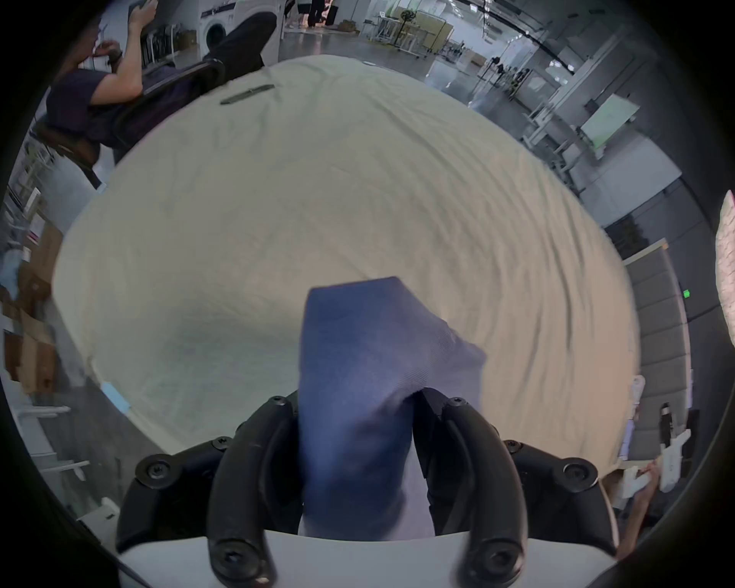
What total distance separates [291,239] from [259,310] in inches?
3.33

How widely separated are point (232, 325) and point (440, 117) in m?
0.649

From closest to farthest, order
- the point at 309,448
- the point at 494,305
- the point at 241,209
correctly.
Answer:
the point at 309,448 < the point at 241,209 < the point at 494,305

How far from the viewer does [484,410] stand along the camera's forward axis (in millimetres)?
222

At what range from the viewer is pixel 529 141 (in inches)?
80.78

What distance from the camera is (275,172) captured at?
0.252 meters

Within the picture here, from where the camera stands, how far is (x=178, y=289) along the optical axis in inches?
6.95

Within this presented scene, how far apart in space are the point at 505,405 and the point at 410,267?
0.741ft

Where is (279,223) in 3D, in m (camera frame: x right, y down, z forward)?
(-0.100, -0.081, 0.230)

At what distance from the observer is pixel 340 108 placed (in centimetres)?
34.0

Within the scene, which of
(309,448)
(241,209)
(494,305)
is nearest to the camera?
(309,448)

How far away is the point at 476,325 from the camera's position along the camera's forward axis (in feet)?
0.836

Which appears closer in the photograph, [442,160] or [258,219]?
[258,219]

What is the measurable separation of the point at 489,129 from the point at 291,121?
65.3 cm

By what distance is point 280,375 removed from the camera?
7.18 inches

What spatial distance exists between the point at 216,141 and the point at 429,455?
46.7 cm

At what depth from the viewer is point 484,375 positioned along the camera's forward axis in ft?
0.773

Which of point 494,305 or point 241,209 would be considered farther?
point 494,305

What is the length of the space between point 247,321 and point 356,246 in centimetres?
14.2

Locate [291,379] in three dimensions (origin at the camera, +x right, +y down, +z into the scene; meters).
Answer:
(-0.070, 0.079, 0.184)

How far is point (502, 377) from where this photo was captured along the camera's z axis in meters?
0.241

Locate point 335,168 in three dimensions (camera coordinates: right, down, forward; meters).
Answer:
(-0.046, -0.179, 0.278)

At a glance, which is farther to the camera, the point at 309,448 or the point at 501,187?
the point at 501,187
